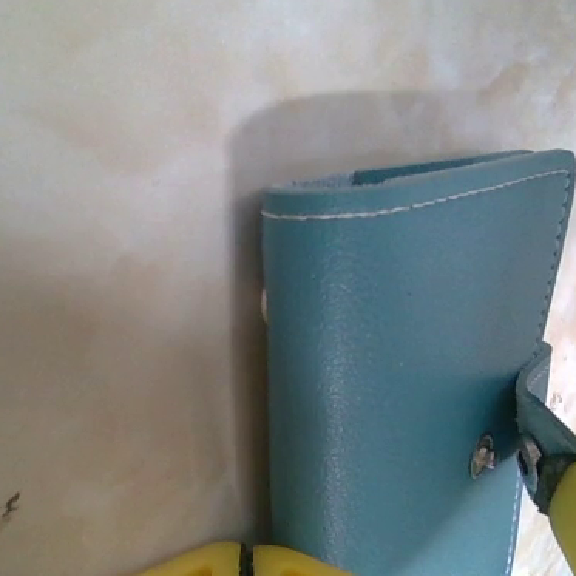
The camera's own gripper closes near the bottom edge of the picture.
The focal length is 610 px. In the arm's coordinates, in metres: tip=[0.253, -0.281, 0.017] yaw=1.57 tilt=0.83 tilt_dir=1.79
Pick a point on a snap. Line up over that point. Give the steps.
Snap: pixel (481, 459)
Going straight down, the gripper lands at: (233, 565)
Gap right in the picture ≈ 0.052 m
Gap up in the picture ≈ 0.006 m
Picture right, in the arm's axes = (cos(yaw), sin(yaw)) = (cos(1.57), sin(1.57)) = (0.001, 1.000)
Picture up, in the arm's axes = (-sin(yaw), cos(yaw)) = (-1.000, 0.001)
Move = gap right · picture right + gap up · picture up = 0.052 · (0.001, 1.000) + 0.006 · (-1.000, 0.001) = (-0.006, 0.052) m
New position = tip + move = (0.253, -0.281) + (-0.006, 0.052) = (0.247, -0.229) m
Distance to move = √((-0.006)² + 0.052²) = 0.052 m
Already lined up (within 0.02 m)? 0.052 ≥ 0.02, so no
